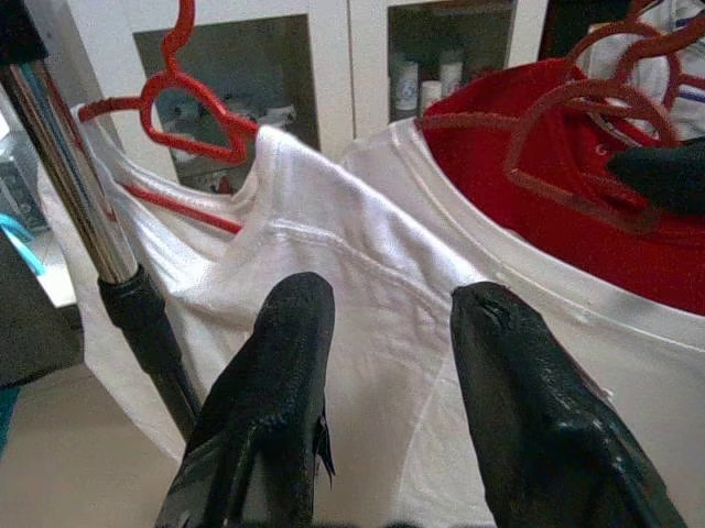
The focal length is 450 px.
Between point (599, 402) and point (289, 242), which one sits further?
point (289, 242)

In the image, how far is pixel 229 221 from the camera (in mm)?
254

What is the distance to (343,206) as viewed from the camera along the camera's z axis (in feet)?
0.647

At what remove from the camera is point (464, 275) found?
0.182 m

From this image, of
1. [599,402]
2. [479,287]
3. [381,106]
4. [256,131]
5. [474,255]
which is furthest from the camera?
[381,106]

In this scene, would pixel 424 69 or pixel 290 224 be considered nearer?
pixel 290 224

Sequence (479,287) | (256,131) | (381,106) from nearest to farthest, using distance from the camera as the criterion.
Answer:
(479,287) < (256,131) < (381,106)

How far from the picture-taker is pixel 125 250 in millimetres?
235

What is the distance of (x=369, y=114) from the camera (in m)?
0.767

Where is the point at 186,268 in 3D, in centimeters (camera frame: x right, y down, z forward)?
(-10.2, 0.3, 26.9)

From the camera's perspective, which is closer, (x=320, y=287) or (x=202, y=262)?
(x=320, y=287)

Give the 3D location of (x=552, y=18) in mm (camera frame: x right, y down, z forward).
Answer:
(344, -433, 788)

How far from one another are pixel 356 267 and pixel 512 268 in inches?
4.49

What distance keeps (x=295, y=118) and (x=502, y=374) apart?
2.767 ft

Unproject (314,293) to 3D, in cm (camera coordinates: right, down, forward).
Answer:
(-0.8, 0.6, 8.7)

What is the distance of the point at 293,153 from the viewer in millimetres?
200

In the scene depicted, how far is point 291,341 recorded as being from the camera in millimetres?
72

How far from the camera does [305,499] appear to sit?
6.9 centimetres

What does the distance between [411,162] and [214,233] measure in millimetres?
132

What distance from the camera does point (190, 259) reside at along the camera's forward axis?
0.270m

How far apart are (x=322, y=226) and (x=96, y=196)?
0.109 m

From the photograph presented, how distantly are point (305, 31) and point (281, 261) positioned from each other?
567 millimetres

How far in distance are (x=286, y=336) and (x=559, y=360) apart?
4.2cm
